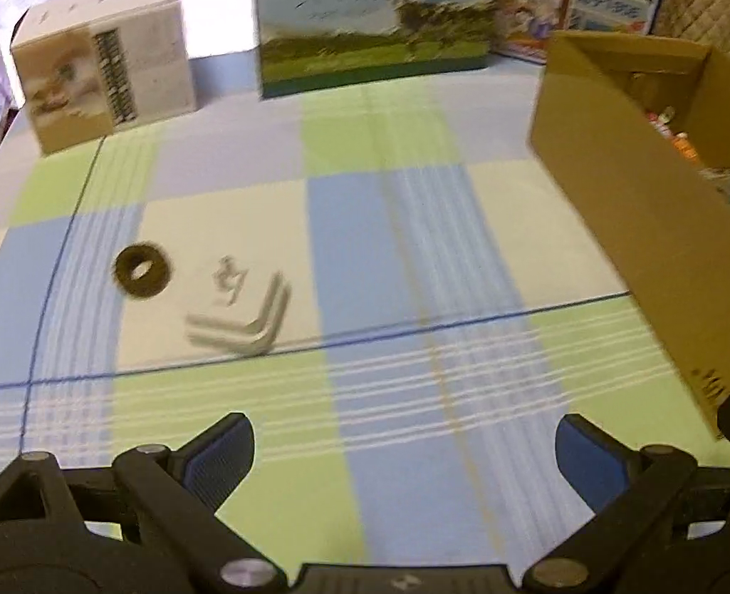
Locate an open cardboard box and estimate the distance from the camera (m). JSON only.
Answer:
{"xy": [671, 210], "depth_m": 0.312}

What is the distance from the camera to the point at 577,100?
393 millimetres

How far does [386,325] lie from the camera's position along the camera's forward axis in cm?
36.6

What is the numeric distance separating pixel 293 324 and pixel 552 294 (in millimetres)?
193

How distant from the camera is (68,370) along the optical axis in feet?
1.102

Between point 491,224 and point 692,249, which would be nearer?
point 692,249

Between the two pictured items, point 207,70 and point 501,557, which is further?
point 207,70

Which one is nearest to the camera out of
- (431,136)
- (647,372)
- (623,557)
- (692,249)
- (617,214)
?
(623,557)

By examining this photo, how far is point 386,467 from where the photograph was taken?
0.984 feet

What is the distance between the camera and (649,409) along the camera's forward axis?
1.048 feet

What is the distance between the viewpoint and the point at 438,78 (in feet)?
1.912

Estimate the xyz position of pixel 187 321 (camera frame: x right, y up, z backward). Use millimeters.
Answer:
(-118, -16, -340)

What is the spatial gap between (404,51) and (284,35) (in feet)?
0.460

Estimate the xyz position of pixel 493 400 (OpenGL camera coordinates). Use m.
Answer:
(0.081, -0.066, -0.329)

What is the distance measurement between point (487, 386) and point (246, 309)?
16.4cm

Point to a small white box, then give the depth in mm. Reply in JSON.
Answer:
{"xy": [105, 56], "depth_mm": 438}

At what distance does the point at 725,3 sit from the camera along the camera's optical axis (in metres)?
0.594

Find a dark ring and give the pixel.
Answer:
(142, 270)

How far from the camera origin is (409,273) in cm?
39.5

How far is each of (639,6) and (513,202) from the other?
33.1 centimetres
